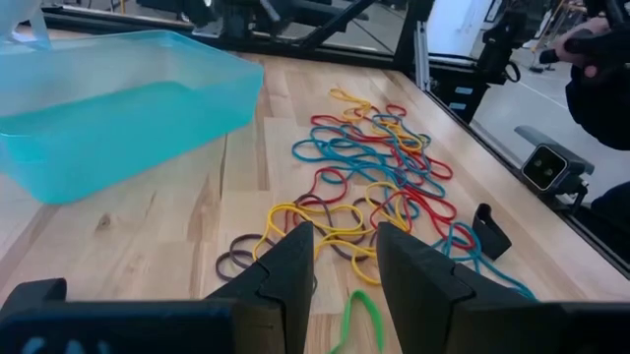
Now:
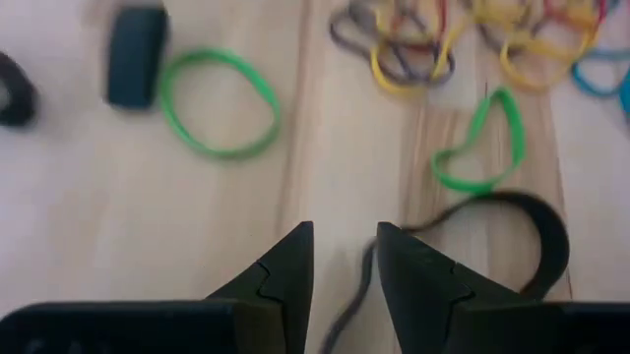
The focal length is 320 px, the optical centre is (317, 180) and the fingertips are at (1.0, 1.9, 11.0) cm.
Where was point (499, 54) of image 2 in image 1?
[351, 262]
